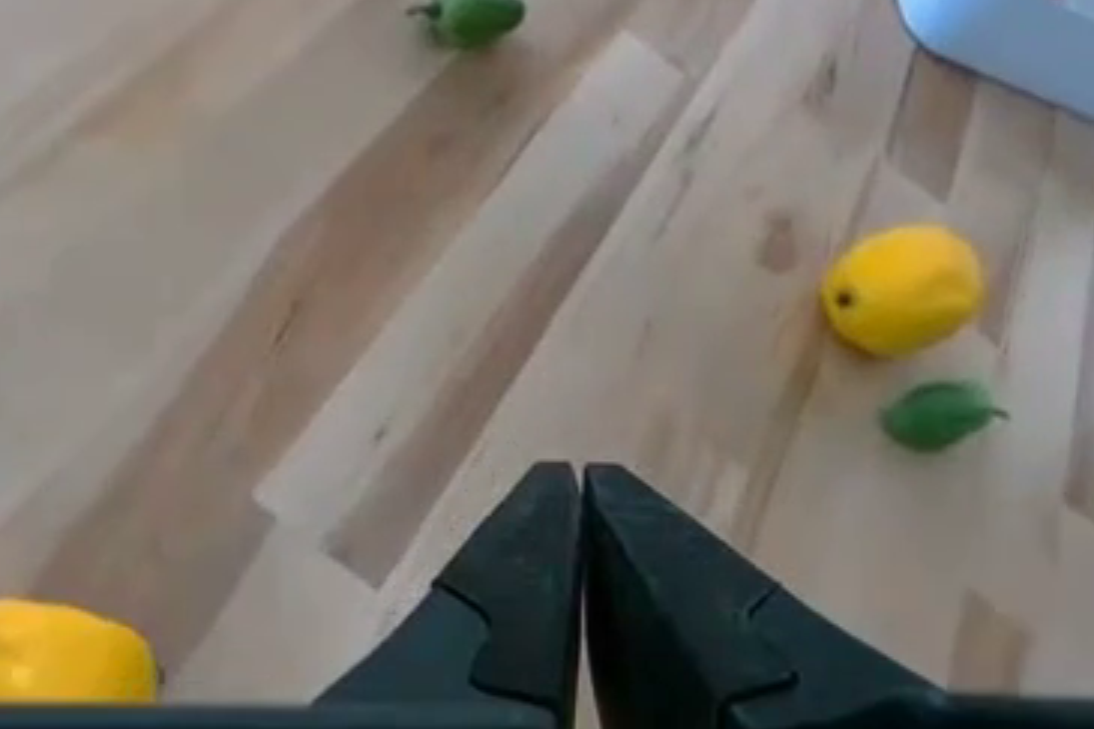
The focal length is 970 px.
Q: Is the yellow lemon at (900, 292) more than 10 centimeters wide, edge to edge? Yes or no?
A: no
Q: What distance is the yellow lemon at (900, 292) from the camera at (centimetres)?
A: approximately 36.2 centimeters
